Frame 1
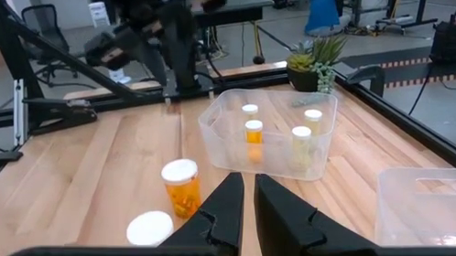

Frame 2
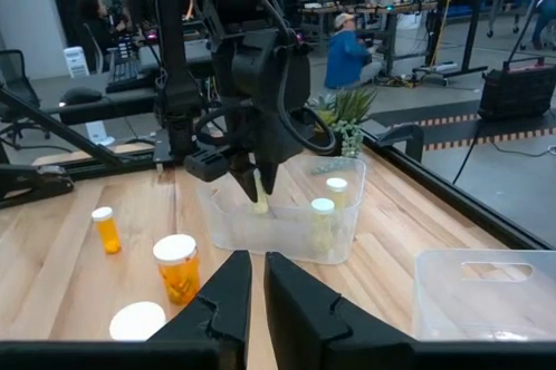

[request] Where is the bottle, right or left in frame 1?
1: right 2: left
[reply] 1
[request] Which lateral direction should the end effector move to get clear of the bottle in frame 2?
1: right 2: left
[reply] 1
